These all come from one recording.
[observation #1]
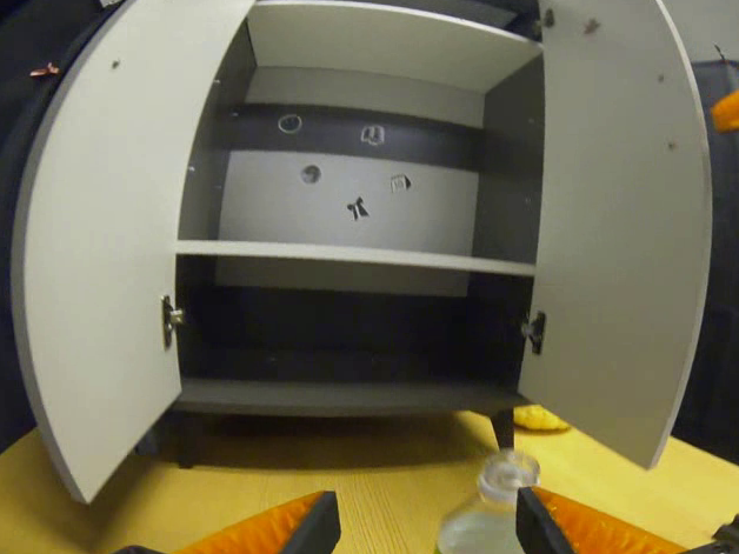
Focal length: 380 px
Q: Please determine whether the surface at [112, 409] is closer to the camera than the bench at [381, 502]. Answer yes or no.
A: yes
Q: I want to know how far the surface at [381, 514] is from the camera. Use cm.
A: about 37 centimetres
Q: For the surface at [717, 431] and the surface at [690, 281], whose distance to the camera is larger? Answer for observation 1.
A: the surface at [717, 431]
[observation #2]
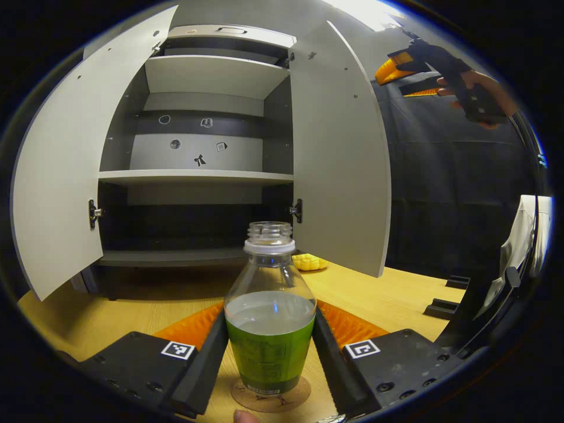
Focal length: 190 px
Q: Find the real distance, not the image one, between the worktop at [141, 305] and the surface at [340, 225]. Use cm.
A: about 48 centimetres
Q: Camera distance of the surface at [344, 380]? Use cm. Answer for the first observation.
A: about 53 centimetres
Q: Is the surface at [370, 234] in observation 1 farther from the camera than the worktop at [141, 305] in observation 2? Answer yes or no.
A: yes
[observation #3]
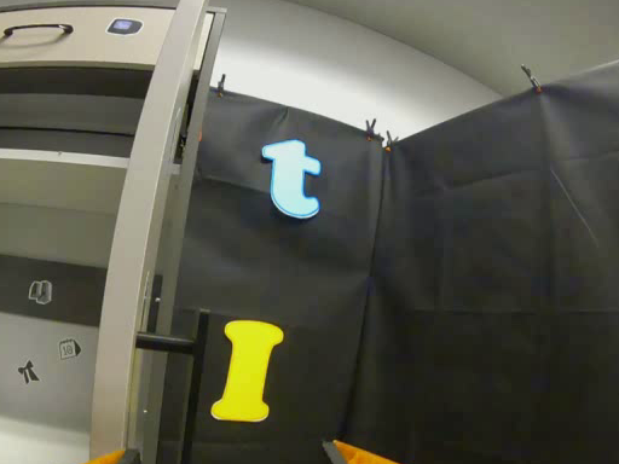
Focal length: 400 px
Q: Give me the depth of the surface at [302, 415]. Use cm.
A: about 102 centimetres
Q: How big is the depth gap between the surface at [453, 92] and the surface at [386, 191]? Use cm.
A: about 116 centimetres
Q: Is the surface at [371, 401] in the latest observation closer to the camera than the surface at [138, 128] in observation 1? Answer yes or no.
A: no
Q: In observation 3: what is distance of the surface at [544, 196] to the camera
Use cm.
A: about 80 centimetres
